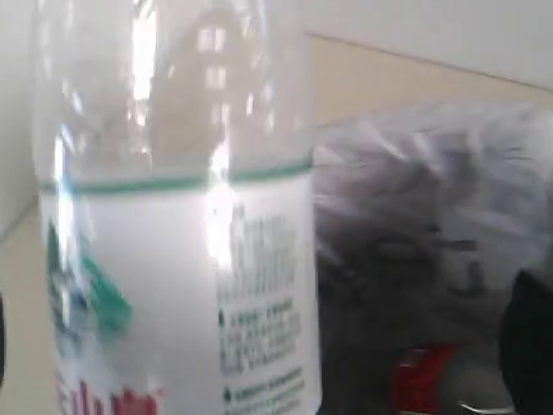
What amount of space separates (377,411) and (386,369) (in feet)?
0.089

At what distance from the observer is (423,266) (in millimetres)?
410

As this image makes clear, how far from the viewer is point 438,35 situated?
606 millimetres

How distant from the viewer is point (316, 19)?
70.4 cm

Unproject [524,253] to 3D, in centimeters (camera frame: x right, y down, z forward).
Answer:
(12.9, 2.3, 33.9)

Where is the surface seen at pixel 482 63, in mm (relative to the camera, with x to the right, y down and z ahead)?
(199, -140, 609)

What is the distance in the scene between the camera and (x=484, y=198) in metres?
0.333

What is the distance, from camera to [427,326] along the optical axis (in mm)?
430

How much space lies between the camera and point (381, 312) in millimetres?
451

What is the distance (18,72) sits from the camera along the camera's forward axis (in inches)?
26.25

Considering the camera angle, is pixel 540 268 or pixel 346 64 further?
pixel 346 64

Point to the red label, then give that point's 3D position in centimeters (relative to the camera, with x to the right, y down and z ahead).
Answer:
(429,392), at (8.0, 9.6, 34.6)

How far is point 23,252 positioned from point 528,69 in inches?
23.07

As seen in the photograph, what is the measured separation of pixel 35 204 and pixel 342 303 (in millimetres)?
481

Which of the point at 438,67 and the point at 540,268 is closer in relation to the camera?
the point at 540,268

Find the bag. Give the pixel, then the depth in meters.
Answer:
(462, 213), 0.351 meters

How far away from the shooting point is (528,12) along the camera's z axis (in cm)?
51.1

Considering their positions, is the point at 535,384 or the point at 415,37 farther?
the point at 415,37

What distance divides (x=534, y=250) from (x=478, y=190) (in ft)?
0.136
